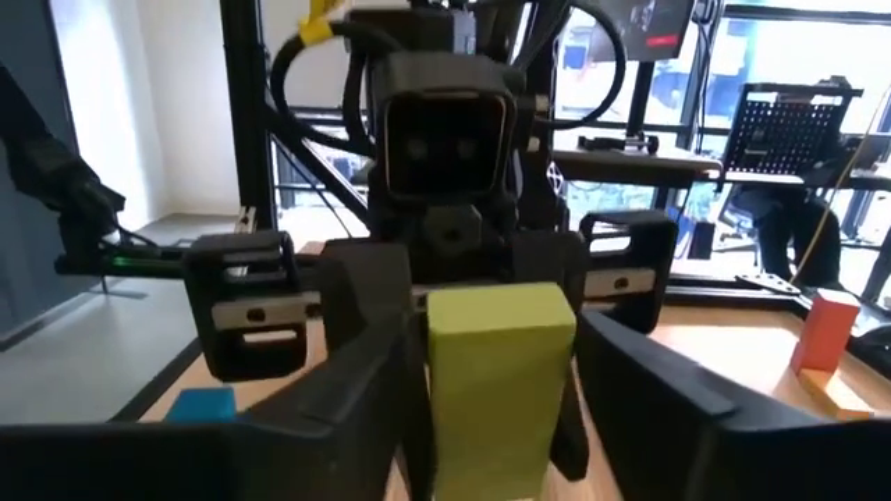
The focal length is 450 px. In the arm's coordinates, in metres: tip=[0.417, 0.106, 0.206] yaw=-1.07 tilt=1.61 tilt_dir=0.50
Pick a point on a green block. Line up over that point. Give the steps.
Green block: pixel (503, 326)
Going straight down, the gripper lands at: (498, 328)
Offset right in the picture ≈ -0.001 m
Offset up in the picture ≈ -0.015 m
Picture right, in the arm's axes = (cos(yaw), sin(yaw)) = (cos(-1.07), sin(-1.07)) = (0.480, -0.877)
Picture up, in the arm's axes = (-sin(yaw), cos(yaw)) = (0.877, 0.480)
Move = offset right * picture right + offset up * picture up = -0.001 * (0.480, -0.877) + (-0.015) * (0.877, 0.480) = (-0.014, -0.006) m
Goal = tip + move = (0.417, 0.106) + (-0.014, -0.006) = (0.403, 0.100) m
Length of the move = sqrt((-0.014)^2 + (-0.006)^2) = 0.015 m
Lined up before the move (within 0.02 m)? 0.015 < 0.02, so yes
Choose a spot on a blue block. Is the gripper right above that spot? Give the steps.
Blue block: pixel (205, 404)
Going straight down, the gripper lands at: (498, 328)
Offset right in the picture ≈ -0.149 m
Offset up in the picture ≈ 0.121 m (measured parallel to the ground, though from here the point appears below the landing spot)
Picture right, in the arm's axes = (cos(yaw), sin(yaw)) = (cos(-1.07), sin(-1.07)) = (0.480, -0.877)
Picture up, in the arm's axes = (-sin(yaw), cos(yaw)) = (0.877, 0.480)
Move = offset right * picture right + offset up * picture up = -0.149 * (0.480, -0.877) + 0.121 * (0.877, 0.480) = (0.035, 0.189) m
Goal = tip + move = (0.417, 0.106) + (0.035, 0.189) = (0.452, 0.295) m
Length of the move = sqrt(0.035^2 + 0.189^2) = 0.192 m
Lined up (within 0.02 m)? 0.192 >= 0.02, so no
